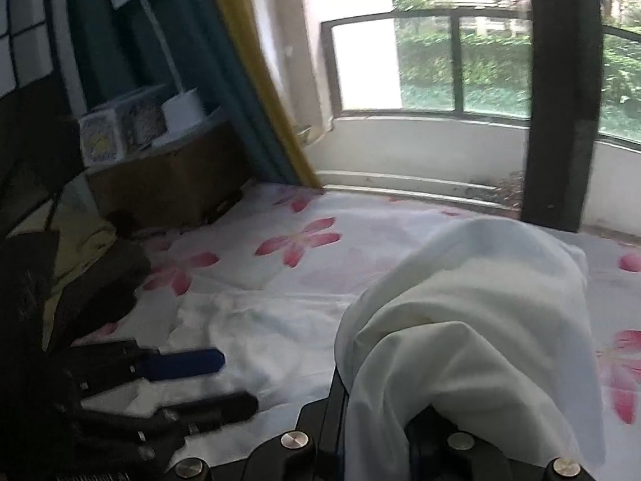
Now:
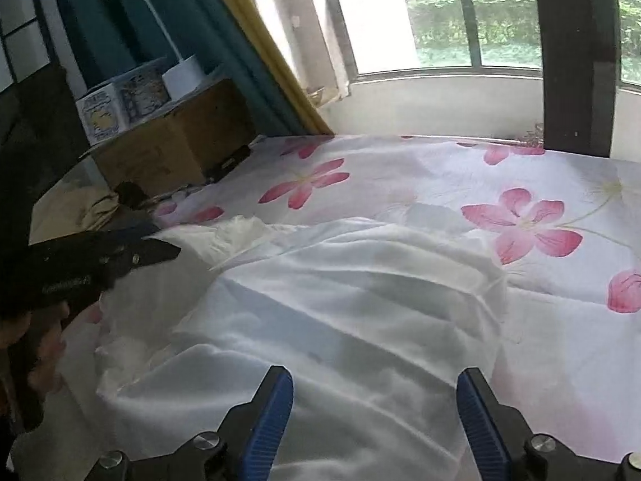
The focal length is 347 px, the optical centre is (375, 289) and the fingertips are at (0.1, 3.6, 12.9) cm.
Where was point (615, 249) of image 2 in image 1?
[573, 325]
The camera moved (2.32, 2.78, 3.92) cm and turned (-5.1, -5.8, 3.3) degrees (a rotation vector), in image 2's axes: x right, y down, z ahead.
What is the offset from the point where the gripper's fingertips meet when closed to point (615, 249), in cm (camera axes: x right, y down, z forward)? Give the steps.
In image 1: (573, 325)
Lens distortion: too large to triangulate
Depth by eye ≈ 21.3 cm
Right of the camera ≈ 18.0 cm
Down from the camera ≈ -3.0 cm
Offset = (right, down, depth) - fingertips = (18.0, -3.0, 21.3) - (0.1, 3.6, 12.9) = (17.9, -6.6, 8.4) cm
Between the fingers? no
